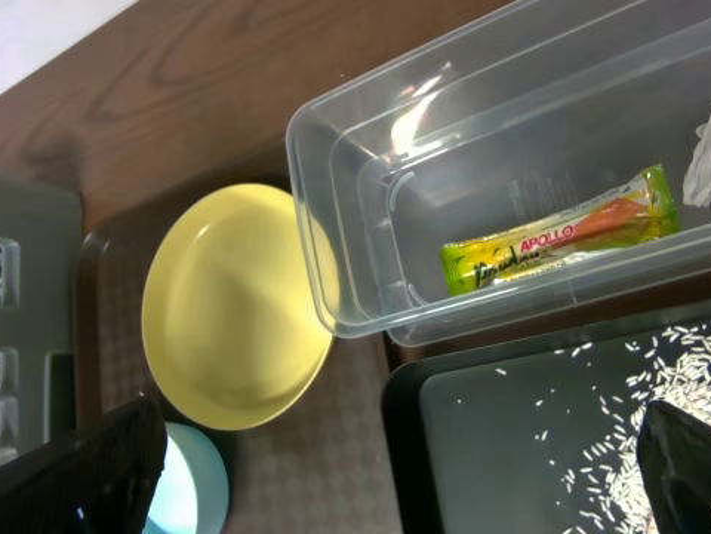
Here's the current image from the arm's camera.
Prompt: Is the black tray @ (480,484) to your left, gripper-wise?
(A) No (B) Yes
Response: (A)

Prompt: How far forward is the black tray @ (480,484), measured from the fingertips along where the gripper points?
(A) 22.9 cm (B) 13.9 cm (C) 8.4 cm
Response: (B)

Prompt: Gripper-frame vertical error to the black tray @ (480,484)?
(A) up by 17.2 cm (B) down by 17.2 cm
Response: (B)

